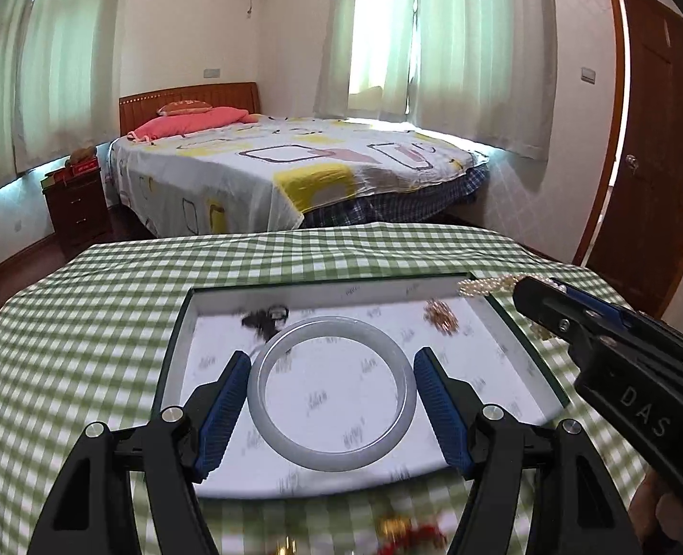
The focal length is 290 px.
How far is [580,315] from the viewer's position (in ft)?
0.279

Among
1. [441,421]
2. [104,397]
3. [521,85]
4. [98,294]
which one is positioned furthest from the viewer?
[521,85]

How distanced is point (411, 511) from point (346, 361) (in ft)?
0.482

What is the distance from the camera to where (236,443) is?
18.3cm

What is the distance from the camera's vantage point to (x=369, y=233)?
0.521 meters

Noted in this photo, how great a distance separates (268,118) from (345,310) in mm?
2473

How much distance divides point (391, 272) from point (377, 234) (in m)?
0.156

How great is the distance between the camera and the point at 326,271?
14.81 inches

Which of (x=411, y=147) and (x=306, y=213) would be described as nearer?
(x=306, y=213)

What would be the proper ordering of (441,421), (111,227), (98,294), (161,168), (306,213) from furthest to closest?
(111,227), (161,168), (306,213), (98,294), (441,421)

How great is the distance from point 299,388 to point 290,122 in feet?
6.509

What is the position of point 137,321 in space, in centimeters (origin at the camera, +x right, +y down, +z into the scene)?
(-23.7, 5.0, 27.9)

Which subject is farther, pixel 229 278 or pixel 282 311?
pixel 229 278

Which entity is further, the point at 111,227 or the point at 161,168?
the point at 111,227

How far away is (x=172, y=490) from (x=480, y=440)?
8.0 centimetres

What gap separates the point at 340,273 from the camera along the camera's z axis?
37.3 cm

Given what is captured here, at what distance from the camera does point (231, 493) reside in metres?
0.125

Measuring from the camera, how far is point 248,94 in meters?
2.320

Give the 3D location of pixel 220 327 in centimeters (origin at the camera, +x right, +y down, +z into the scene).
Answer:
(-12.6, 5.2, 28.4)

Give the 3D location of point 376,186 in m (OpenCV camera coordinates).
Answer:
(0.095, -0.242, 0.753)

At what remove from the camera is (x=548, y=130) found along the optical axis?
3.762 feet

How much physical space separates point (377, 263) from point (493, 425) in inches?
12.94

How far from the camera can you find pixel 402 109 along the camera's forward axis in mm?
1620
